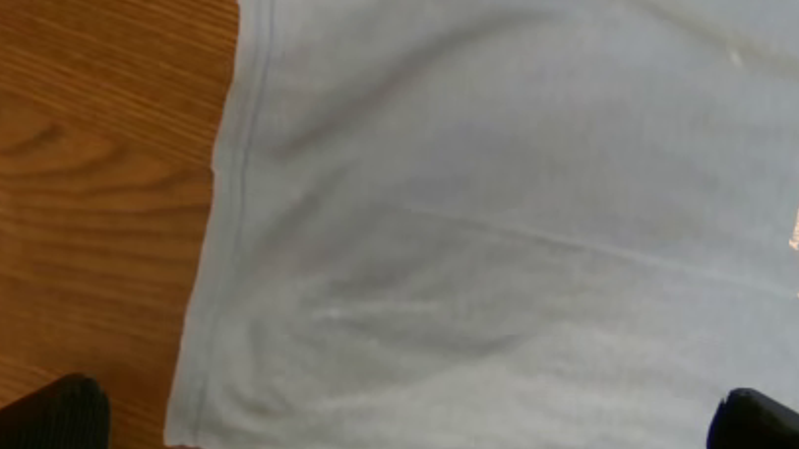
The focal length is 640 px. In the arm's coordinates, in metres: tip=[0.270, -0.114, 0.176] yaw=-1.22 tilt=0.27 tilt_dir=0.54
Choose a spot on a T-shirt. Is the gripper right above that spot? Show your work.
T-shirt: at (628, 152)
Where the gripper would land: (434, 182)
Error right in the picture ≈ 0.082 m
Error up in the picture ≈ 0.014 m
Picture right, in the arm's axes = (cos(yaw), sin(yaw)) = (cos(-1.22), sin(-1.22)) = (0.344, -0.939)
Picture up, in the arm's axes = (-sin(yaw), cos(yaw)) = (0.939, 0.344)
Move = error right × picture right + error up × picture up = 0.082 × (0.344, -0.939) + 0.014 × (0.939, 0.344) = (0.041, -0.072) m
Target = tip + move = (0.270, -0.114) + (0.041, -0.072) = (0.311, -0.186) m
Length of the move = √(0.041² + (-0.072)²) = 0.083 m
Lined up (within 0.02 m)? 0.083 ≥ 0.02, so no
